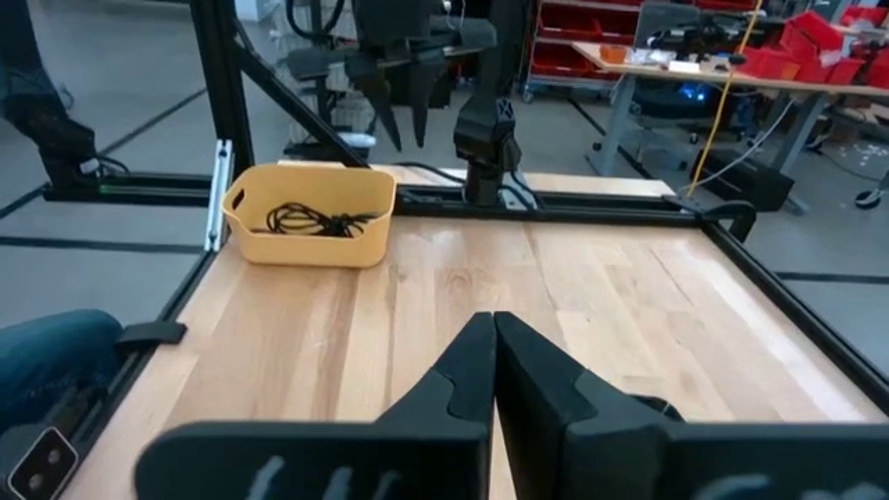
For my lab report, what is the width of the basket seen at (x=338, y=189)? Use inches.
7.8in

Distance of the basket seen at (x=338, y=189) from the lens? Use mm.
605mm

